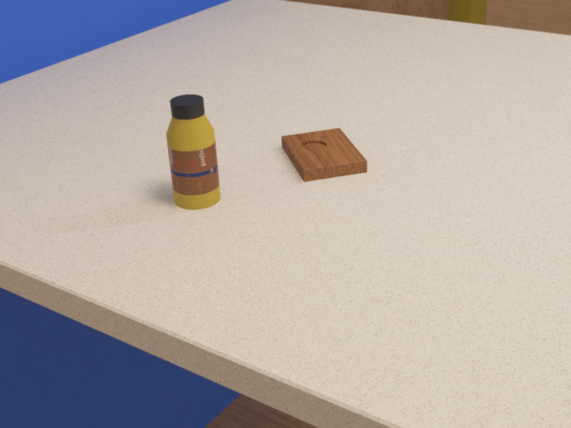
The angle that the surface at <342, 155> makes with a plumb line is 90 deg.
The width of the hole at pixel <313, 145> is 0.027 meters.
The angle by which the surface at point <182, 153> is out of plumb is 1 deg.
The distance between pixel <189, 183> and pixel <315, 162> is 0.132 meters.
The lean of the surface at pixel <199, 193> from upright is 1 deg.
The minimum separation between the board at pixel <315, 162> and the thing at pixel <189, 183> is 0.082 meters.
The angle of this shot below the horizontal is 28 deg.
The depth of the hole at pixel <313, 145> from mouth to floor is 0.003 meters.
